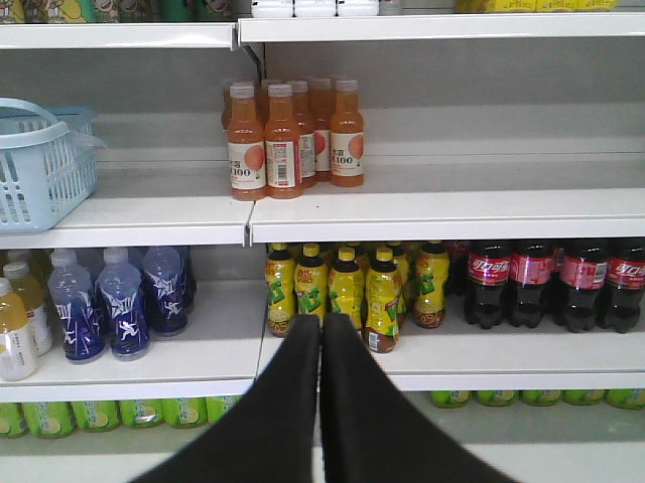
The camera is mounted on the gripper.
How far does point 185,306 lie from the point of view of this shot? Round it. Answer: Depth: 108 cm.
Who's closer to the camera, point 394,36 or point 190,134? Answer: Point 394,36.
I want the one farther from the camera, point 182,18 or point 493,437. Answer: Point 493,437 is further away.
how far is it point 493,437 to point 182,18
Round it. Answer: About 106 cm, straight-line.
whats closer to the camera point 175,68 or point 435,205 Answer: Point 435,205, by the look of it.
